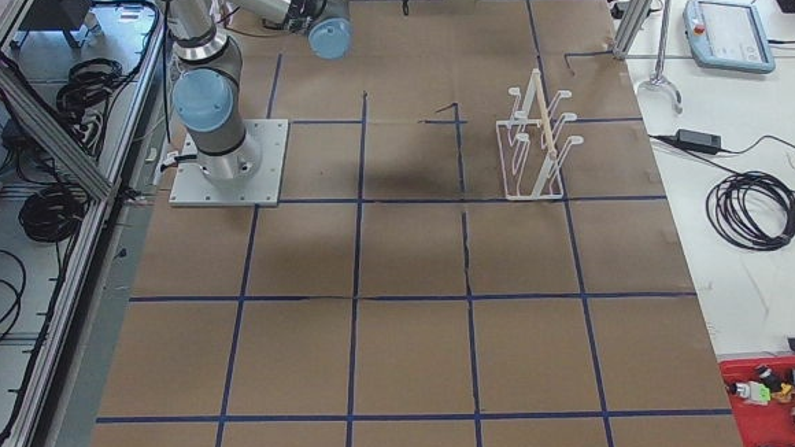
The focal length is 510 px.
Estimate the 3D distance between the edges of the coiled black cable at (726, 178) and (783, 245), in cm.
20.2
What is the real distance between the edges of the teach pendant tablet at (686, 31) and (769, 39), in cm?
24.2
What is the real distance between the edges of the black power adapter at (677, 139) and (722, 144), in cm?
11.4
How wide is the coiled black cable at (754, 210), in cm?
22.9
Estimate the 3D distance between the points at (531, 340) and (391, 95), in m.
0.727
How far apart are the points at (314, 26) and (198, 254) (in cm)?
55.7
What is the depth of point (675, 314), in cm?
103.1
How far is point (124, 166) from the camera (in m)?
2.095
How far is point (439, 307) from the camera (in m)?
1.052
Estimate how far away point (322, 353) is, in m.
1.005
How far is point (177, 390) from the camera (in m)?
0.972
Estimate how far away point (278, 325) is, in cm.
103.6
